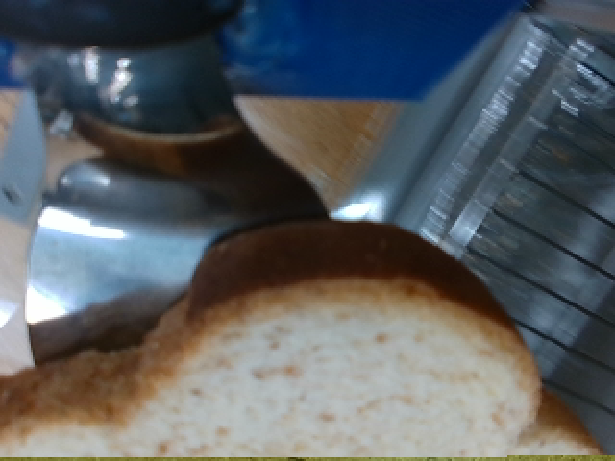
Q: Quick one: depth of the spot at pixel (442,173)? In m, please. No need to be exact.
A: 0.27 m.
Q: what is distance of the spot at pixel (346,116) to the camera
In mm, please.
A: Around 345 mm.
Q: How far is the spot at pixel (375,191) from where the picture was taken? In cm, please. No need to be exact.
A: The camera is 32 cm from the spot at pixel (375,191).
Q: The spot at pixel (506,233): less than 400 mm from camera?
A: yes
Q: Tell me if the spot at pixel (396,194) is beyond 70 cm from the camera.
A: no
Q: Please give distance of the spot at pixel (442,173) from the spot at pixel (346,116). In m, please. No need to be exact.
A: roughly 0.09 m
